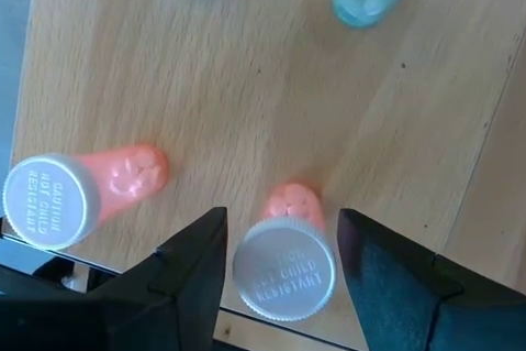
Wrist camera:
> Tell me if the mint-green bottle at (366,8) is further right than the fingers. Yes or no?
yes
> How far does the pink bottle at (68,192) sit to either side of the jaws?
left: 2.4 in
> Give me the depth of the mint-green bottle at (366,8).
about 4.6 in
> camera image wise should i go up or down to be aiming at the pink bottle at (68,192)
up
